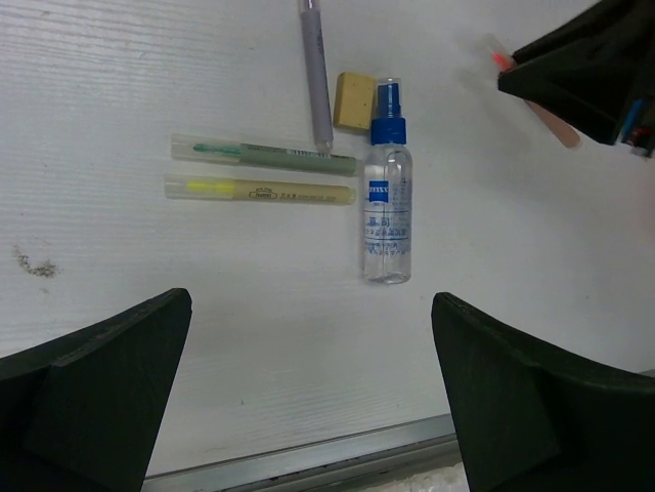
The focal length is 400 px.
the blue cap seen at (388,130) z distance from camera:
25.1 cm
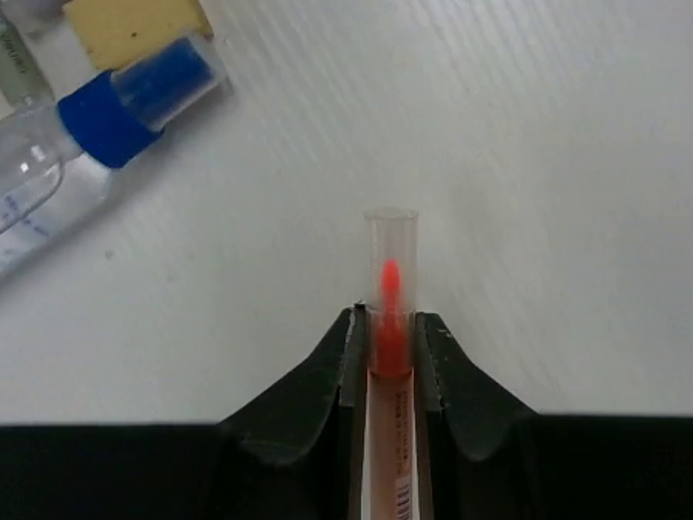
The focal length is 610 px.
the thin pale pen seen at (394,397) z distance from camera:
14.7 cm
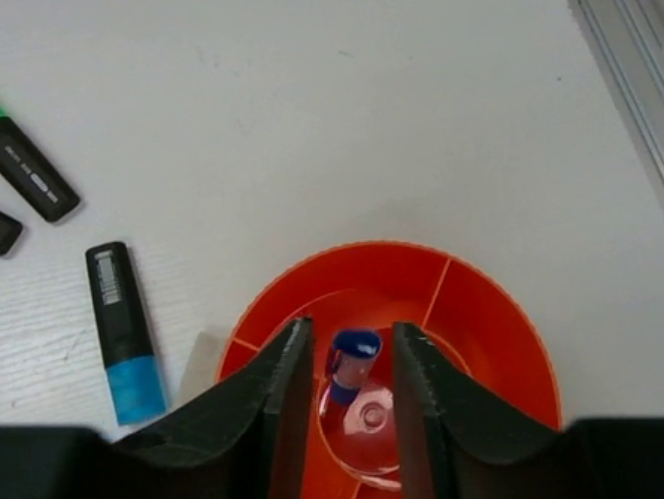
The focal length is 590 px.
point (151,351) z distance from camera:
32.9 cm
